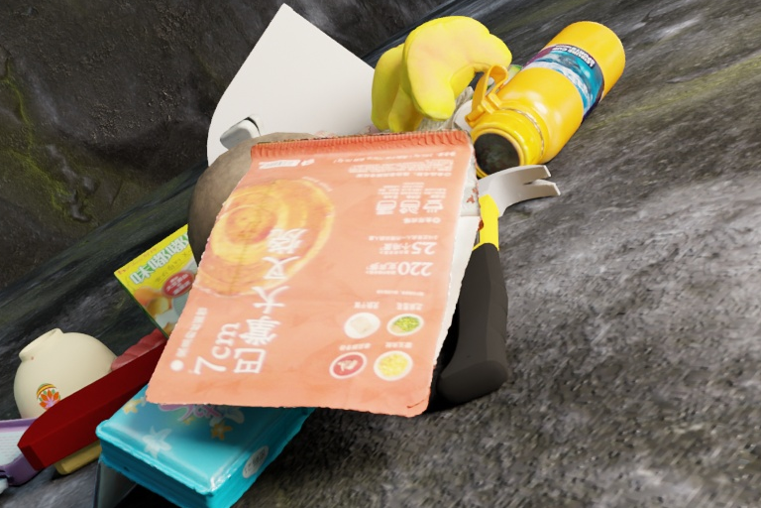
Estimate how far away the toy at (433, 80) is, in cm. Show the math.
Edges: (373, 124), (486, 27)
Actual size across the line of sight ≈ 15.4 cm
Size in the image = √((486 - 373)² + (124 - 27)²) = 149 px
Focal length ≈ 910 px
Distance from the camera = focal length · actual size / size in the image = 910 · 15.4 / 149 = 94.1 cm
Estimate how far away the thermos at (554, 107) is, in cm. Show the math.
Edges: (473, 142), (624, 55)
Actual size across the line of sight ≈ 16.2 cm
Size in the image = √((624 - 473)² + (142 - 55)²) = 174 px
Distance from the camera = focal length · actual size / size in the image = 910 · 16.2 / 174 = 84.7 cm
